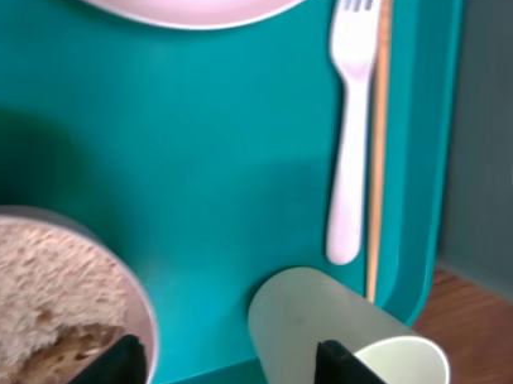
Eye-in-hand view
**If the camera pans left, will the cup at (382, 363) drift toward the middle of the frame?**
No.

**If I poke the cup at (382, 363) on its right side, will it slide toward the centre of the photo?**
Yes.

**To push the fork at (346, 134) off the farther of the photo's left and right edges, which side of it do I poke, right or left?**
Right.

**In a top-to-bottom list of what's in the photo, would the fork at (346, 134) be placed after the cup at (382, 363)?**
No.

